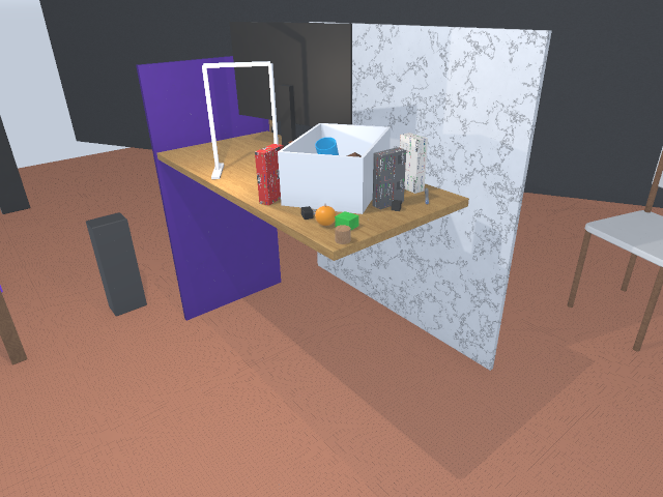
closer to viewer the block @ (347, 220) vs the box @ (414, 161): The block
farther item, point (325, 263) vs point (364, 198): Point (325, 263)
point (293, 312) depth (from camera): 250 centimeters
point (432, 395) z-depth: 197 centimeters
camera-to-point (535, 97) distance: 157 centimeters
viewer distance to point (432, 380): 204 centimeters
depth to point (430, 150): 198 centimeters
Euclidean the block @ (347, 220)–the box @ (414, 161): 37 centimeters
